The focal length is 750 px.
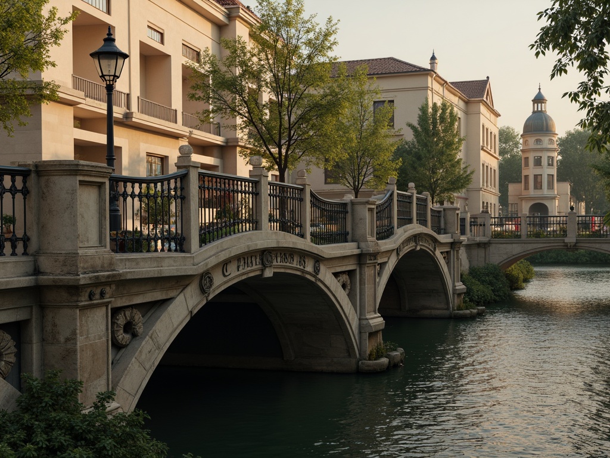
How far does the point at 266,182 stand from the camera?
13491 mm

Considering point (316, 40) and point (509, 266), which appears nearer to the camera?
point (316, 40)

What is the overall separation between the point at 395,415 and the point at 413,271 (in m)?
14.3

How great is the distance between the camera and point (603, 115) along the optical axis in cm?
1146

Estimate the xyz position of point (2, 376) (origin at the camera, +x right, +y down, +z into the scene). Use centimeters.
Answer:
(-308, 150, 770)

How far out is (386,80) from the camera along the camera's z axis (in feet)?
168

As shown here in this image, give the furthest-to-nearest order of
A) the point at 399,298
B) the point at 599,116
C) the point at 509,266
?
the point at 509,266, the point at 399,298, the point at 599,116

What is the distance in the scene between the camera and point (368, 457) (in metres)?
12.1

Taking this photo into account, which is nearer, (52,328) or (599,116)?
(52,328)

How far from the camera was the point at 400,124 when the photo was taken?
5076cm

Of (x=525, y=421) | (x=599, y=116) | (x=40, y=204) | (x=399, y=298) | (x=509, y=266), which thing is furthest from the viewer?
(x=509, y=266)

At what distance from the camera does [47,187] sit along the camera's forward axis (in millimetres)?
8053

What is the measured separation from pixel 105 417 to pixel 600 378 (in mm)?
13661

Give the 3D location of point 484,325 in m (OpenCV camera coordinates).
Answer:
(6.56, 3.52, 27.31)

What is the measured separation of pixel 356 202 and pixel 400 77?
3416cm

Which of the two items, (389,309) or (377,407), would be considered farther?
(389,309)

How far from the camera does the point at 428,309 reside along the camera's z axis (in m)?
29.2

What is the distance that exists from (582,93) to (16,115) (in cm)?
1136

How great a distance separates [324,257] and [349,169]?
22.9 m

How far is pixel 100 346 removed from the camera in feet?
28.2

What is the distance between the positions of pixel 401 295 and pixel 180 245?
19.7m

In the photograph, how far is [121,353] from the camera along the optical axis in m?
9.43

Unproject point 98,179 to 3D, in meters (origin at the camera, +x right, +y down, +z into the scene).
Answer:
(-2.28, -0.54, 8.34)
